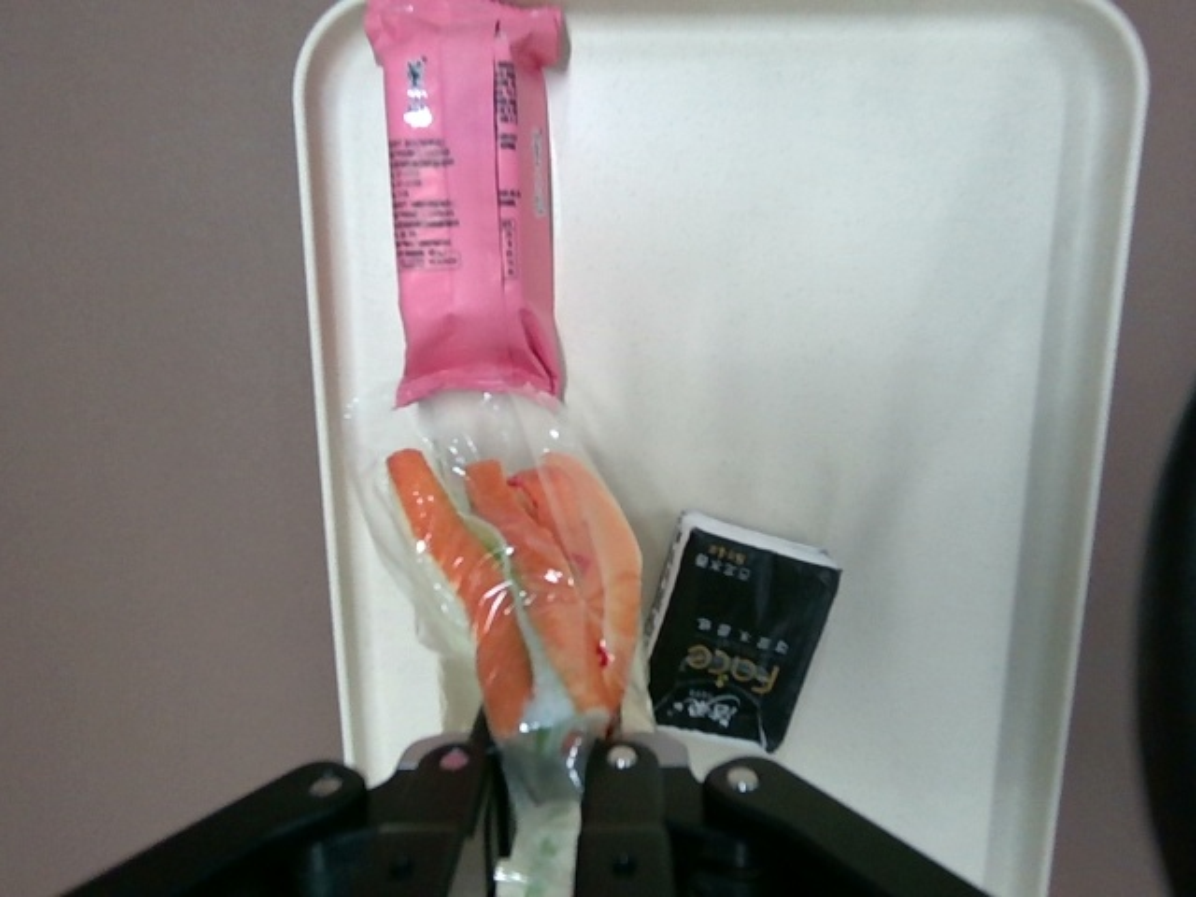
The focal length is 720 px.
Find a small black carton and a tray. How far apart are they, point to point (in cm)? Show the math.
Small black carton: at (740, 632), depth ≈ 23.0 cm
Tray: at (879, 281), depth ≈ 24.2 cm
Gap in the image plane ≈ 12.5 cm
Depth gap = 24.2 − 23.0 = 1.2 cm
Straight-line distance = √(gap in the image plane² + depth gap²) = √(12.5² + 1.2²) = 12.6 cm
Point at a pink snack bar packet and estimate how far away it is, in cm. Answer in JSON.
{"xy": [462, 197], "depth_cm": 20.1}
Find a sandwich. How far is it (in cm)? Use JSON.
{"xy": [518, 580], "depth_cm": 13.1}
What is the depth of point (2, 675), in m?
0.268
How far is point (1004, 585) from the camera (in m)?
0.263
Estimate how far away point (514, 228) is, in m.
0.204
